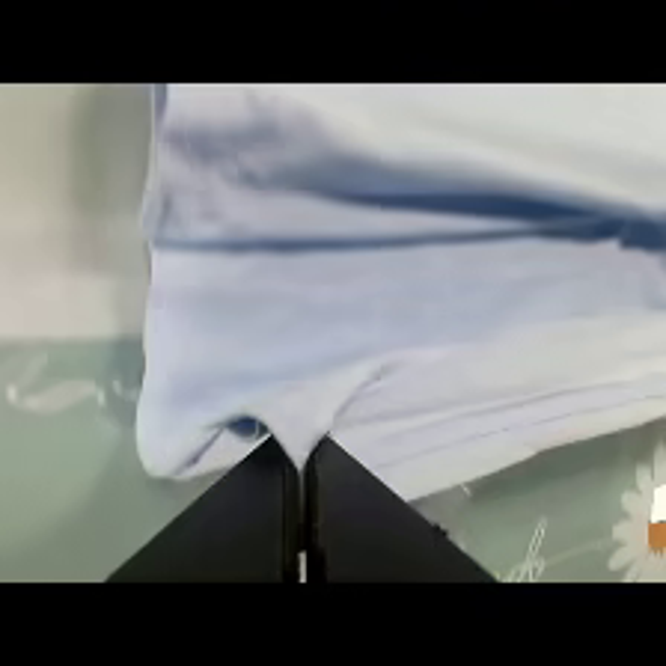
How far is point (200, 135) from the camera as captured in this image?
244mm

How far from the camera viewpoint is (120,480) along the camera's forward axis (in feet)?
0.84

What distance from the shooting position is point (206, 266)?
26.1cm

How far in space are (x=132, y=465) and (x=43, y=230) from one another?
0.09 m

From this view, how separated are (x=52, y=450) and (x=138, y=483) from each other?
34mm

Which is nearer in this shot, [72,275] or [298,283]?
[72,275]

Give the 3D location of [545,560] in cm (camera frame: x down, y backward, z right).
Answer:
(12.4, -40.9, 13.5)

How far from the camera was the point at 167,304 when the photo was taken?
0.25 metres

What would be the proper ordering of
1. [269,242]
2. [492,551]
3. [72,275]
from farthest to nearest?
[492,551]
[269,242]
[72,275]

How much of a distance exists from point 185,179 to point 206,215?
15mm

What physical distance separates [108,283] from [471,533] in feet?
0.76

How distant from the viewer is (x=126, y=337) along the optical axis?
9.73 inches

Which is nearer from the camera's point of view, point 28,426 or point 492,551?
point 28,426

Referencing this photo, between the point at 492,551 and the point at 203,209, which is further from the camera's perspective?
the point at 492,551

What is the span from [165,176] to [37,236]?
47mm

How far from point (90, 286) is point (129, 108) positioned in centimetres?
6.0

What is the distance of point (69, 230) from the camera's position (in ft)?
0.76

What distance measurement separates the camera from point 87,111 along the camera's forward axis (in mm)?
226

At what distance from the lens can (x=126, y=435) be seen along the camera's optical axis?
254 millimetres

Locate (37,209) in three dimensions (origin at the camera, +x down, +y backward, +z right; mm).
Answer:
(-42, -223, -85)

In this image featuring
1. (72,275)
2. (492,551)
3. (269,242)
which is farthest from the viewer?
(492,551)

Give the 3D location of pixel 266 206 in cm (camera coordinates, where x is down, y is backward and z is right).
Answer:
(-5.2, -26.7, -1.6)

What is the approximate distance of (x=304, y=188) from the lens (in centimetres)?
27.3
